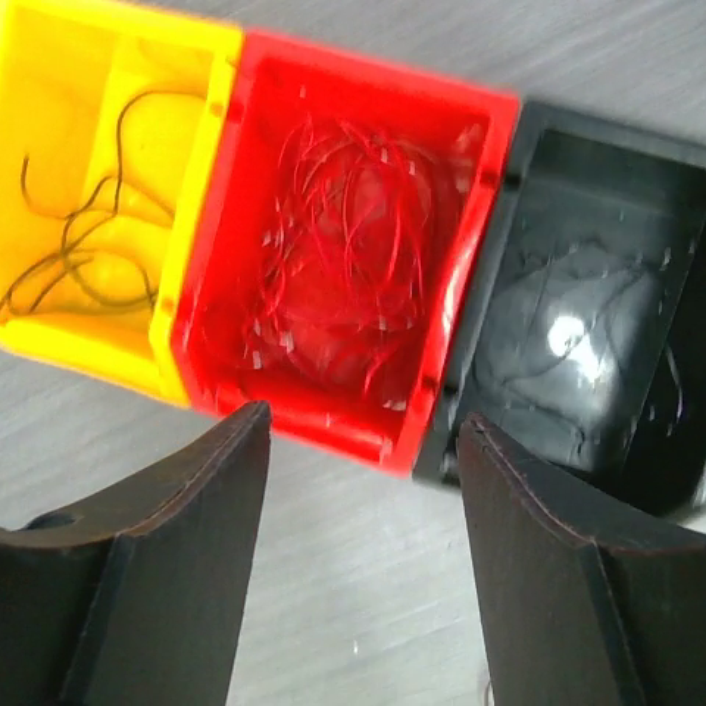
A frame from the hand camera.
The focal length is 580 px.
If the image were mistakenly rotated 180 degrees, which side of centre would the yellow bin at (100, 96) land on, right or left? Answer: right
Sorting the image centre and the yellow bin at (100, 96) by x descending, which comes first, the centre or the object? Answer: the centre
